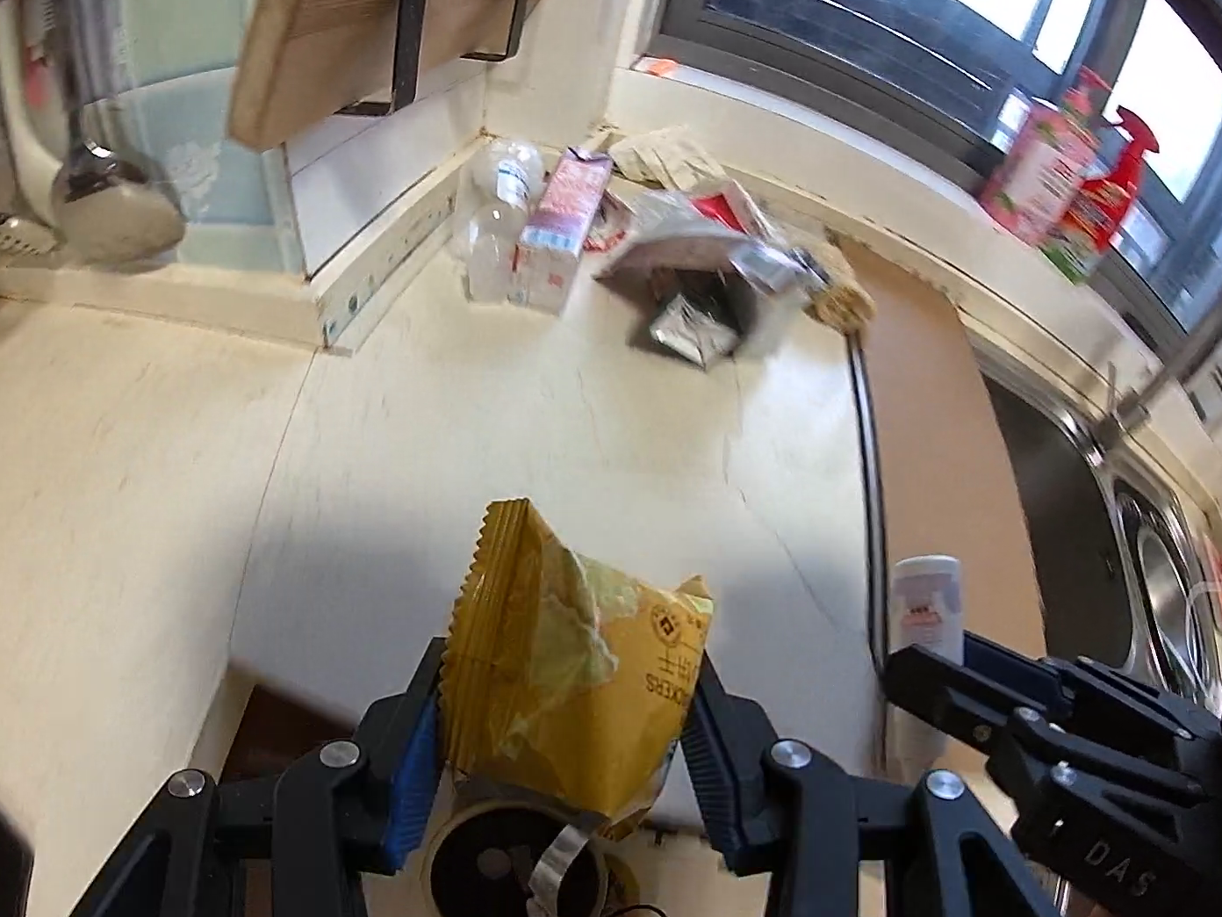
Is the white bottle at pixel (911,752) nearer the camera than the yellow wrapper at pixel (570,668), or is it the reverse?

The yellow wrapper

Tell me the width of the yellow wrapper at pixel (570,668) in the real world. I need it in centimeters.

About 4.9 cm

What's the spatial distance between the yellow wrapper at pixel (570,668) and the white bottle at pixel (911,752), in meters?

About 0.254 m

